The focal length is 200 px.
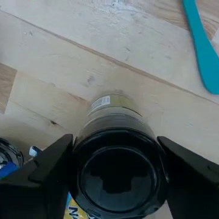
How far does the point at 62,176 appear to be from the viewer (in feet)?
0.255

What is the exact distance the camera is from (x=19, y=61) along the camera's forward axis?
0.177 meters

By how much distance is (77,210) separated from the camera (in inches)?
6.21

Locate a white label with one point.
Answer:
(104, 102)

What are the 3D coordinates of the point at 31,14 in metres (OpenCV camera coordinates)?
(-0.068, -0.083, 0.168)

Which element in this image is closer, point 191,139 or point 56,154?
point 56,154

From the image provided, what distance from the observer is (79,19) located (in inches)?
6.59

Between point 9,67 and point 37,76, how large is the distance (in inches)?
1.10

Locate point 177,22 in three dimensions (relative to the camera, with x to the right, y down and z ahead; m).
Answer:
(0.056, -0.071, 0.165)

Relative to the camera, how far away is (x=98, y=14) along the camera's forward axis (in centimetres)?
16.6

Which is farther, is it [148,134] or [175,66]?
[175,66]

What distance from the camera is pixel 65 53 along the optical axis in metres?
0.174

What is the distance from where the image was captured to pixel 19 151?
0.557ft

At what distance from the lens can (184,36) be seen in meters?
0.167

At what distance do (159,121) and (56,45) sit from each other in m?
0.115

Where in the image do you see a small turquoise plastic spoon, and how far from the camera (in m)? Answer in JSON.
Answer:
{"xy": [204, 45], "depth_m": 0.166}

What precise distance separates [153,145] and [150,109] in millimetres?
105

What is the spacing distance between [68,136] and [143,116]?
99 millimetres

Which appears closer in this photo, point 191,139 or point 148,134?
point 148,134
